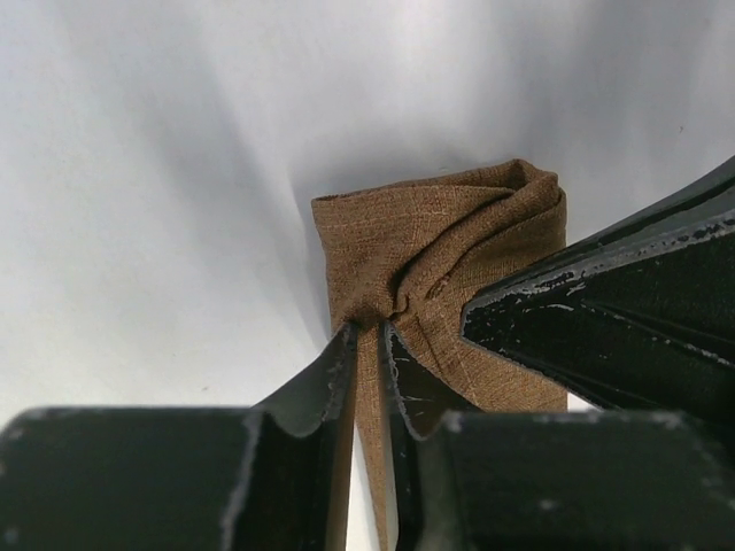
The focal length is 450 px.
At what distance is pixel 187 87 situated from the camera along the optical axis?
0.14 metres

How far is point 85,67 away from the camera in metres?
0.13

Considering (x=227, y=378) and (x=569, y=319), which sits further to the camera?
(x=227, y=378)

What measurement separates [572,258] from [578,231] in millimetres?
73

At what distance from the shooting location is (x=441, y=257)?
137 millimetres

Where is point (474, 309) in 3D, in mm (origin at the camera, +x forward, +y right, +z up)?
(113, 27, -9)

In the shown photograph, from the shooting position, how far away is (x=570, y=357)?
103 millimetres

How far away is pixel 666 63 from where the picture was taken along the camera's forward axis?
15.0 centimetres

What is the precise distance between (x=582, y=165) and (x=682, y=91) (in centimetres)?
4.2

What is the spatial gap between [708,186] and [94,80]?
0.17m

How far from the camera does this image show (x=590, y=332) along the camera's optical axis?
0.324ft

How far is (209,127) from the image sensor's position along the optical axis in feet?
0.47

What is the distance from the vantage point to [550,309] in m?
0.10

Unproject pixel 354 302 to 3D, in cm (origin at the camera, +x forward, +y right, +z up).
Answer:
(14.7, -0.4, -1.0)

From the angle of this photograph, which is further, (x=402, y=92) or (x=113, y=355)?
(x=113, y=355)

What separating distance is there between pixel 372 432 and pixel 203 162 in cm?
11.8

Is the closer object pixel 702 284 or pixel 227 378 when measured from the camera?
pixel 702 284

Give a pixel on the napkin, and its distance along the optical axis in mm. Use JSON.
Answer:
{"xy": [448, 253], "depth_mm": 137}
